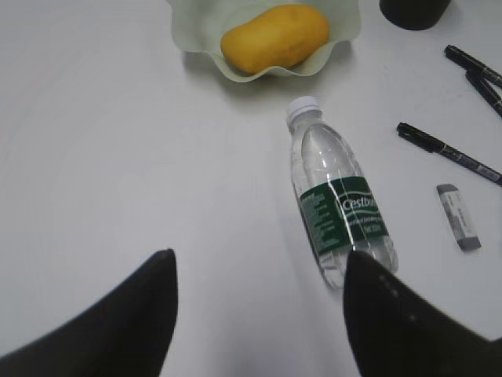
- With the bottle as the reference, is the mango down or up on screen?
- Up.
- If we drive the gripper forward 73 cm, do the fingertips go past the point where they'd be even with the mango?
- Yep.
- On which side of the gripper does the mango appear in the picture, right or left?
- Right.
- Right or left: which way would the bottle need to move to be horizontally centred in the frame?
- Left.
